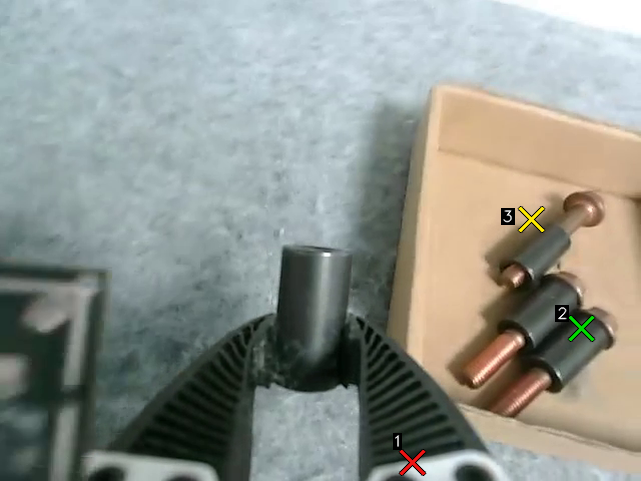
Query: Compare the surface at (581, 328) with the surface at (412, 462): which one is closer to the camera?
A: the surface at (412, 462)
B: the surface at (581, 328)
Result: A
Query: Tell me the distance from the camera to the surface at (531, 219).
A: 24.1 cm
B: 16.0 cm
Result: A
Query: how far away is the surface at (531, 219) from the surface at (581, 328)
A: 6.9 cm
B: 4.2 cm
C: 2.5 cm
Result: A
